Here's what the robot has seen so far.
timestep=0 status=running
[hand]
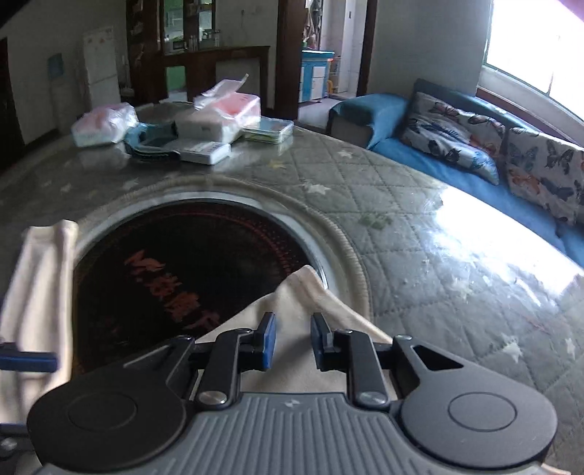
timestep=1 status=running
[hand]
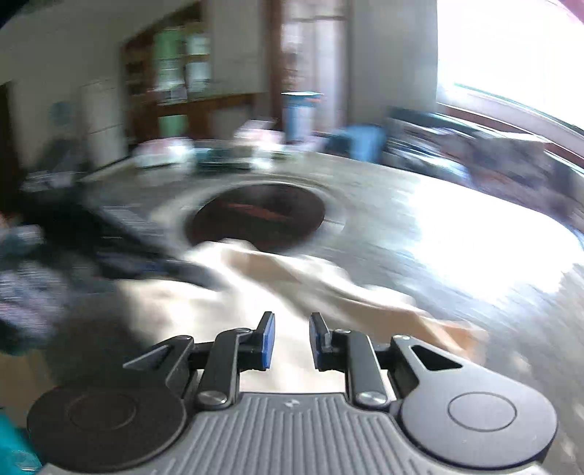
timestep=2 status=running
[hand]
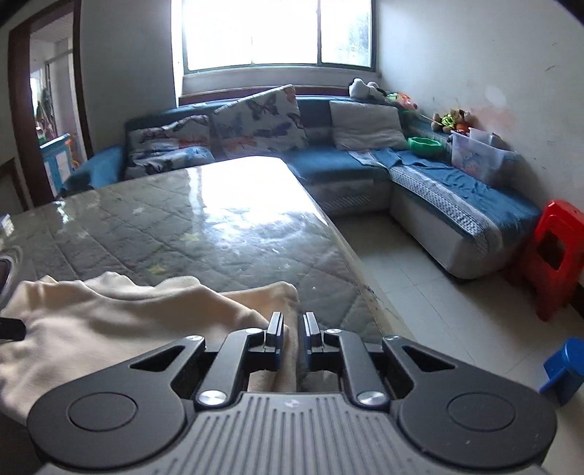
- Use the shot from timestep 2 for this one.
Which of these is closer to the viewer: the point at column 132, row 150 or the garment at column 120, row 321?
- The garment at column 120, row 321.
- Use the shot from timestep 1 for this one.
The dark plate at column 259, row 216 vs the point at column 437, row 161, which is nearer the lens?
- The dark plate at column 259, row 216.
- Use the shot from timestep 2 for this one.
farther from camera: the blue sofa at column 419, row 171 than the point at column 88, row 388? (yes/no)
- Yes.
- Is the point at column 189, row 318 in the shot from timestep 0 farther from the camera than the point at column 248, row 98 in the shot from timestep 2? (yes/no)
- No.
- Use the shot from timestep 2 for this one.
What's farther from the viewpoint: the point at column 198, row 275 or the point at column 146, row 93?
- The point at column 146, row 93.
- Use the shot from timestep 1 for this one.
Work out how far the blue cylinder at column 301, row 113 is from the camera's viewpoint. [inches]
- About 126.9 inches.
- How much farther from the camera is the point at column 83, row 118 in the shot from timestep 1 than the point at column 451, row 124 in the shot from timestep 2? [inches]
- 45.6 inches.
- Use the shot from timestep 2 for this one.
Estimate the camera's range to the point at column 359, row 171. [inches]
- About 58.8 inches.
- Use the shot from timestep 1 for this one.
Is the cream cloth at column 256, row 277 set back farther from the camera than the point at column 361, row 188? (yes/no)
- No.
